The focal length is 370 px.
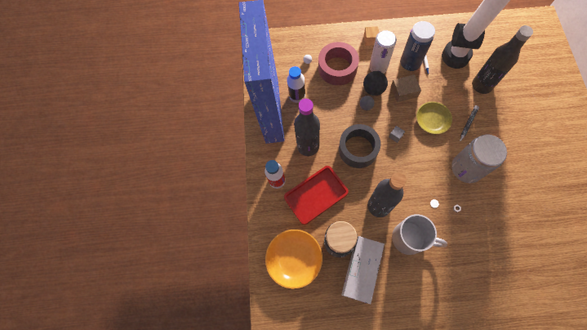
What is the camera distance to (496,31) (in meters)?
1.057

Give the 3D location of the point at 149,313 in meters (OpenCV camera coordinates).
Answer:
(-0.549, 0.568, 1.463)

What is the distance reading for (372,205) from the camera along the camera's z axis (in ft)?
2.793

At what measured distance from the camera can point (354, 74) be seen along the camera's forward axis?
3.341ft

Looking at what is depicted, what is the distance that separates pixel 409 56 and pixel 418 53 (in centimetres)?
3.1

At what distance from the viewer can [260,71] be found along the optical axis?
69.6 cm

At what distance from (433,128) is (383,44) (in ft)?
0.863

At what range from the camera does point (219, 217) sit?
156.4cm

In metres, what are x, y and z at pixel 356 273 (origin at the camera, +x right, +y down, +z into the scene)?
(0.138, 0.235, 0.797)

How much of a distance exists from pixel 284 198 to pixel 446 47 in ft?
2.047

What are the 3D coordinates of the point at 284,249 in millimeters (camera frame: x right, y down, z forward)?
(-20, 203, 892)

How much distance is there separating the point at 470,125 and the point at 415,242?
355mm

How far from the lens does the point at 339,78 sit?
3.269ft

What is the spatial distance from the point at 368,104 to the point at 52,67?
5.463 feet

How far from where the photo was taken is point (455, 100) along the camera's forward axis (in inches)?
39.10

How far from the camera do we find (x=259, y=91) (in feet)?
2.386

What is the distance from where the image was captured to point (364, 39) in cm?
106.8
